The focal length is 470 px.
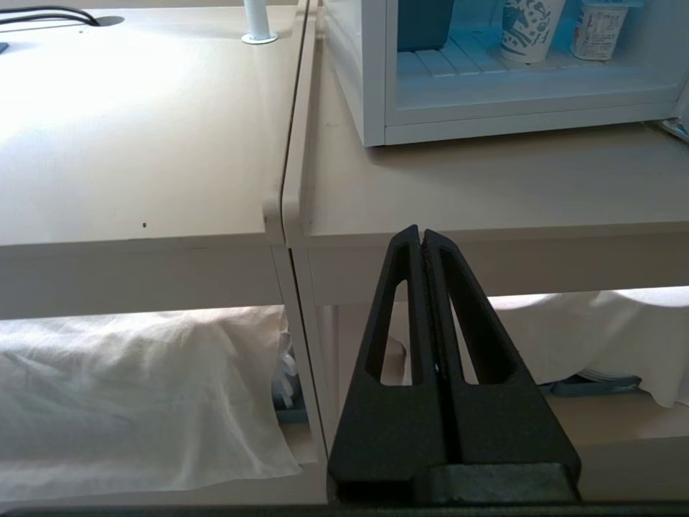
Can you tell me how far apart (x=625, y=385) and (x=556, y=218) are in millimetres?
534

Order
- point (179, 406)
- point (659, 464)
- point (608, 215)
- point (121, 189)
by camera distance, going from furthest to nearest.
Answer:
point (659, 464) > point (179, 406) > point (121, 189) > point (608, 215)

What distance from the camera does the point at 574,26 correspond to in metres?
0.532

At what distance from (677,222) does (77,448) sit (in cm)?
86.4

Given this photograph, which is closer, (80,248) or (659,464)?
(80,248)

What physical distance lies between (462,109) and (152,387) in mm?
575

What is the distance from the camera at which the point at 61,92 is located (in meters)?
0.622

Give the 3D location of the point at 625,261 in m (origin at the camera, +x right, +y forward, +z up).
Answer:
(0.270, 0.434, -0.003)

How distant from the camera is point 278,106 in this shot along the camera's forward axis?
0.568m

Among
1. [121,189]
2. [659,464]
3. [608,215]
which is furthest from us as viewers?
[659,464]

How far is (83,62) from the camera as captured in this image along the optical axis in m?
0.699

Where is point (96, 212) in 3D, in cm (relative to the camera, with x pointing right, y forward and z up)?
(-21.8, 43.2, 4.0)

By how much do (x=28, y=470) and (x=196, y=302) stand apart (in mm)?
538

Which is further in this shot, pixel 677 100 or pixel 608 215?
pixel 677 100

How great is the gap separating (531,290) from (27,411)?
75.3 cm

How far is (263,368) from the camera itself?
0.720 m

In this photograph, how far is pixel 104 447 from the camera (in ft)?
2.477

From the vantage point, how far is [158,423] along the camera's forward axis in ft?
2.405

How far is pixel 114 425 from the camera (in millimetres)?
740

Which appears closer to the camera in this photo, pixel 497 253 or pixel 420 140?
pixel 497 253

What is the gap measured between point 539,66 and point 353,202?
0.273 meters

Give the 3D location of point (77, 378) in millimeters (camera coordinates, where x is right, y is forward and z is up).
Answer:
(-387, 711, -174)

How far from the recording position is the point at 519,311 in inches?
25.97
